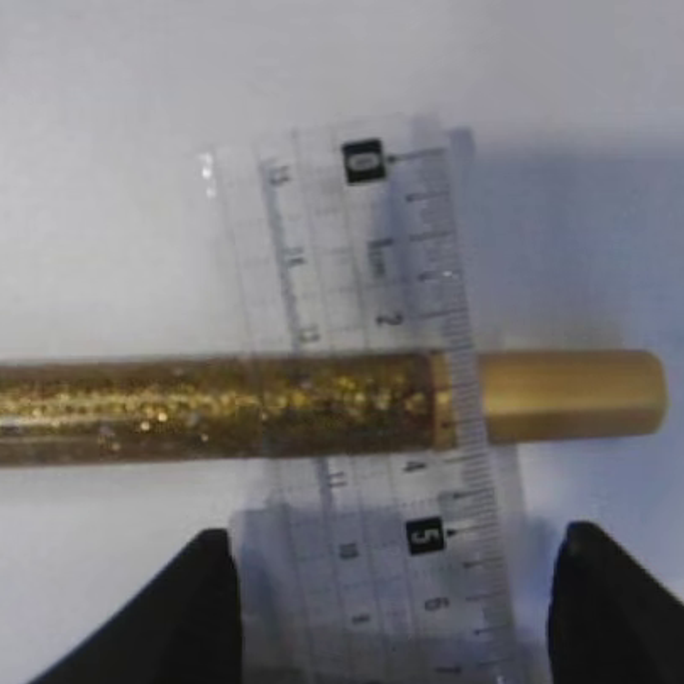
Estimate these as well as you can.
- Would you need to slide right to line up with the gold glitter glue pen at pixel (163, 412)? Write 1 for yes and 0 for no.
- 0
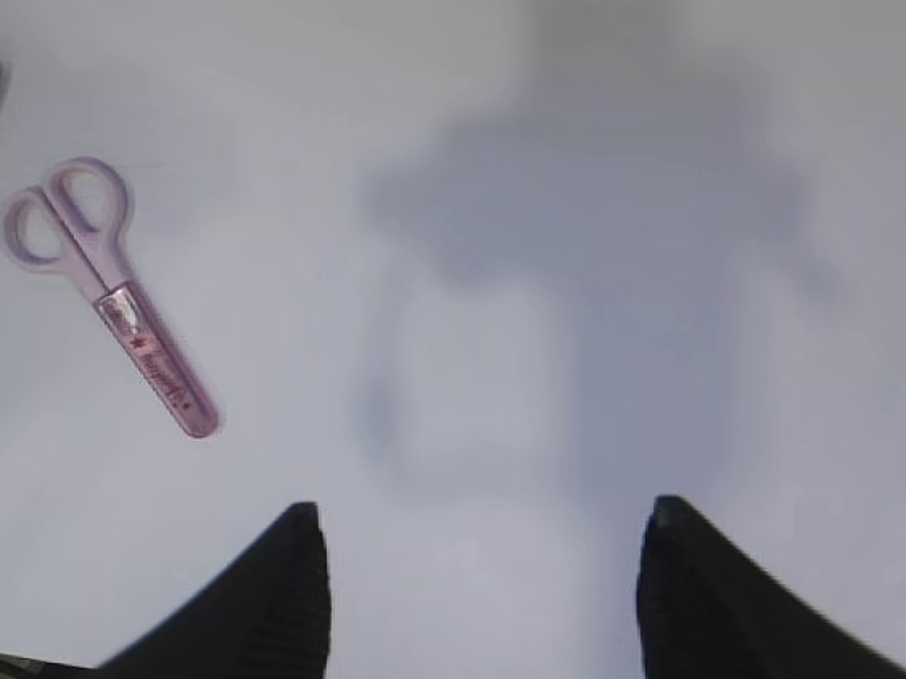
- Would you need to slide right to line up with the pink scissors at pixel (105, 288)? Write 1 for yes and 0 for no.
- 0
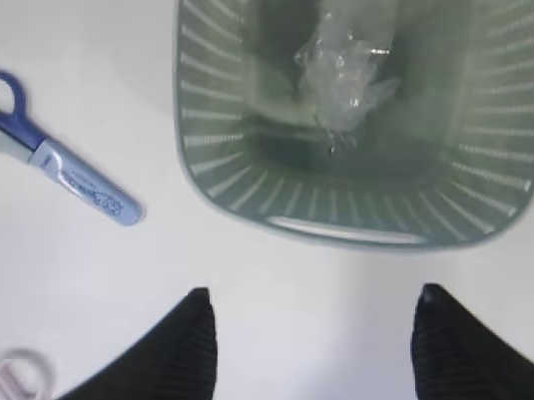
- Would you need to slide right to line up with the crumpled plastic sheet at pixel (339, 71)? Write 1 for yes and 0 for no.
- 1
